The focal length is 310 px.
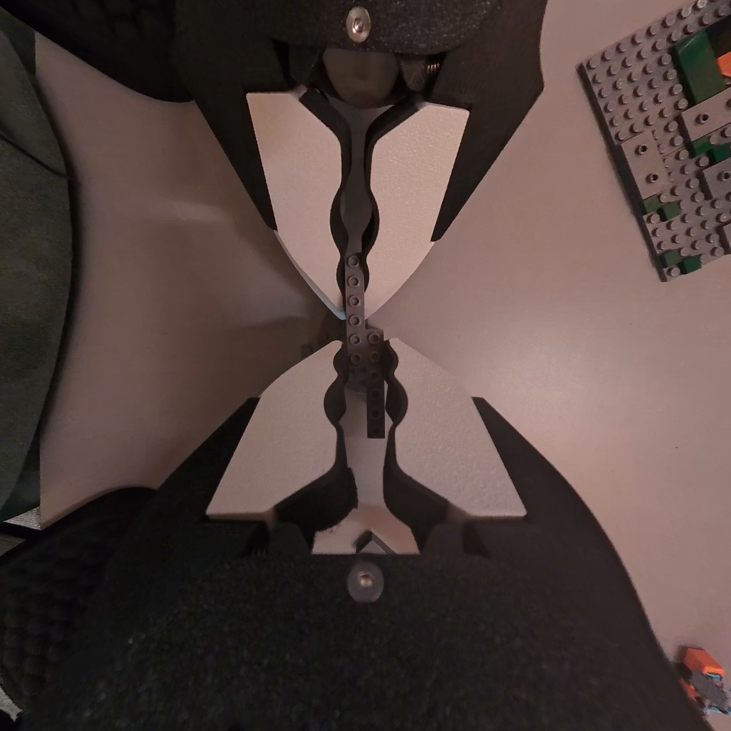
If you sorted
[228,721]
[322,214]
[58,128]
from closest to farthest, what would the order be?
[228,721] → [322,214] → [58,128]

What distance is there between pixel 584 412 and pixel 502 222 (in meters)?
0.13

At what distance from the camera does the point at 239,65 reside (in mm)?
81

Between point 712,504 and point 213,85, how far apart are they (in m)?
0.33

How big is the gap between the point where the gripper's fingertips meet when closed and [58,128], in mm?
235

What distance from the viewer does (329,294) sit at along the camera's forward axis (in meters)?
0.14

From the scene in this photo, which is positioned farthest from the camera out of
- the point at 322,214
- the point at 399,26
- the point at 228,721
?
the point at 322,214

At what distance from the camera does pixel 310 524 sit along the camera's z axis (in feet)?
0.23

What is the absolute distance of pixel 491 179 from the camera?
0.583 ft

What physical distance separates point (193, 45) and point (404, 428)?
0.11 m

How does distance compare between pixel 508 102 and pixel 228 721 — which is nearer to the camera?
pixel 228 721

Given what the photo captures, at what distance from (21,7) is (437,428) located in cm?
31.3

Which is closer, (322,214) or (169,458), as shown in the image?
(322,214)

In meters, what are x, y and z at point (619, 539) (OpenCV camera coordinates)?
(0.164, 0.112, 0.198)

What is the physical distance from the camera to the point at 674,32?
6.27 inches

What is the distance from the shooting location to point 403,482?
7.0cm

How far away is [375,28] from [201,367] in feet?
0.61

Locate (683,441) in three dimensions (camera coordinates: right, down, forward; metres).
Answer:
(0.195, 0.046, 0.189)

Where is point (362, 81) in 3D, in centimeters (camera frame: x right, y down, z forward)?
(-0.1, -9.0, 9.8)

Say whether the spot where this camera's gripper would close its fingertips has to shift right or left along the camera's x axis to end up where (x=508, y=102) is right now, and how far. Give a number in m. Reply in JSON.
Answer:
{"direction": "right", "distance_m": 0.039}

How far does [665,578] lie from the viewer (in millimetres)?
199

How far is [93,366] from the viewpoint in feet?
0.67

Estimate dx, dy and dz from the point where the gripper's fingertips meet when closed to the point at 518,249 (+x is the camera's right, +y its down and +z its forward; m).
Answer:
(0.090, -0.060, 0.037)

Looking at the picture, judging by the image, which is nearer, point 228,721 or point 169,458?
point 228,721

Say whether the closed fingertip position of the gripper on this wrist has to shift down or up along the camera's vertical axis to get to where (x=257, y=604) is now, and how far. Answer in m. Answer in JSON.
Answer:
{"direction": "down", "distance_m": 0.045}

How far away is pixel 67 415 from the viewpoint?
209 mm

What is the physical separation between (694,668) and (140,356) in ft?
1.34
